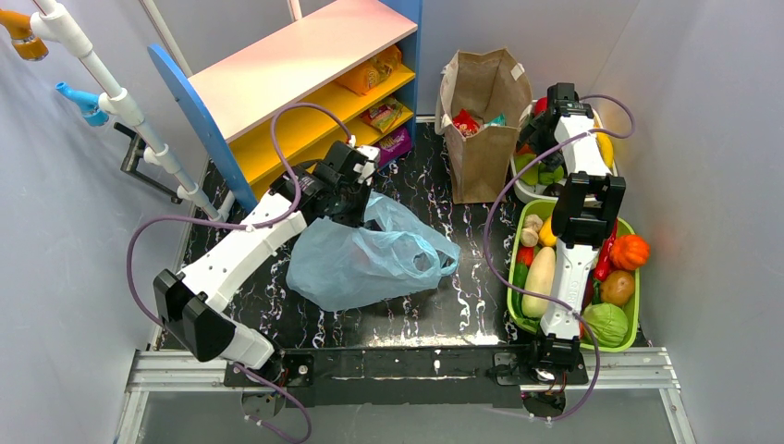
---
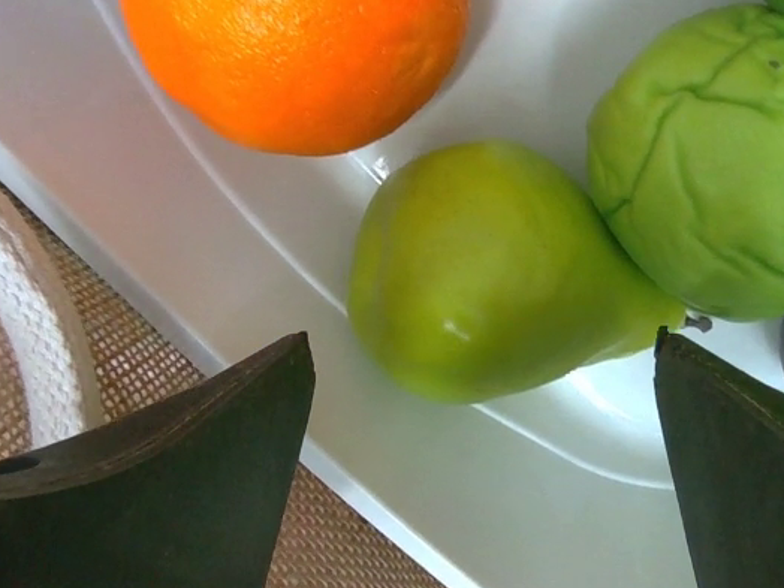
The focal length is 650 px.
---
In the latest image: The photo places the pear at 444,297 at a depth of 14.7cm.
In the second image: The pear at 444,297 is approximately 6.5cm in width.
